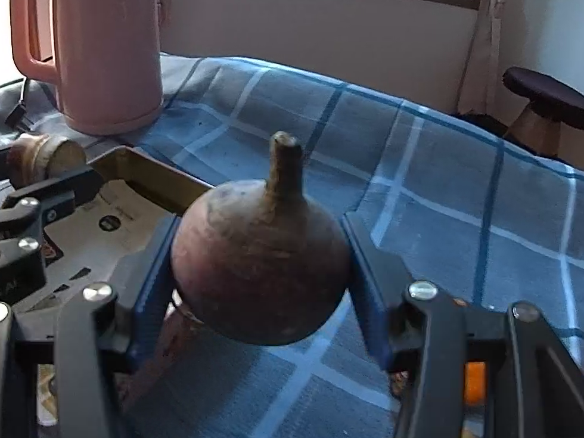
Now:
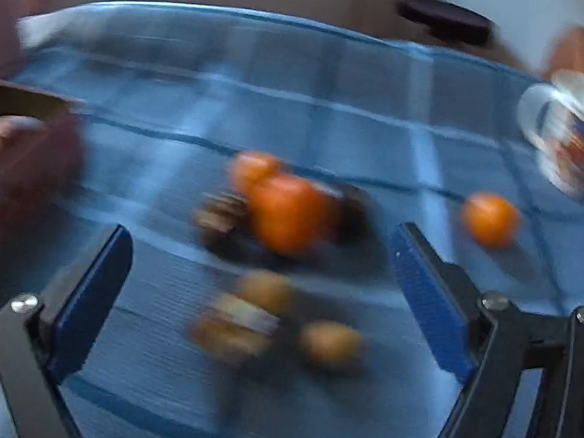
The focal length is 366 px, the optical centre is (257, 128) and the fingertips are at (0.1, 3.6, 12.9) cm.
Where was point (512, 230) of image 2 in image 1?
out of view
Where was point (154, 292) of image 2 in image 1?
out of view
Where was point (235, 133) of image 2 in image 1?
[406, 254]
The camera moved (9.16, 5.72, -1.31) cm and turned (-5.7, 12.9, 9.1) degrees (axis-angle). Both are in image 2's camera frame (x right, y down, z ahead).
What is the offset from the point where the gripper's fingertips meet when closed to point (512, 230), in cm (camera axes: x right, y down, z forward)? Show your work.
Same point in image 1: out of view, so can't triangulate
Depth by eye ~ 20.3 cm
Right of the camera ~ 17.9 cm
Down from the camera ~ 7.2 cm
From the fingertips = (right, down, depth) - fingertips = (17.9, 7.2, 20.3) - (0.1, 3.6, 12.9) = (17.8, 3.6, 7.4) cm
Between the fingers? no
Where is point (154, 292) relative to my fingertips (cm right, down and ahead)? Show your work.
Same point in image 1: out of view, so can't triangulate
Depth by eye ~ 18.2 cm
Right of the camera ~ -5.7 cm
Down from the camera ~ 9.1 cm
From the fingertips = (right, down, depth) - fingertips = (-5.7, 9.1, 18.2) - (0.1, 3.6, 12.9) = (-5.8, 5.5, 5.3) cm
Between the fingers? no
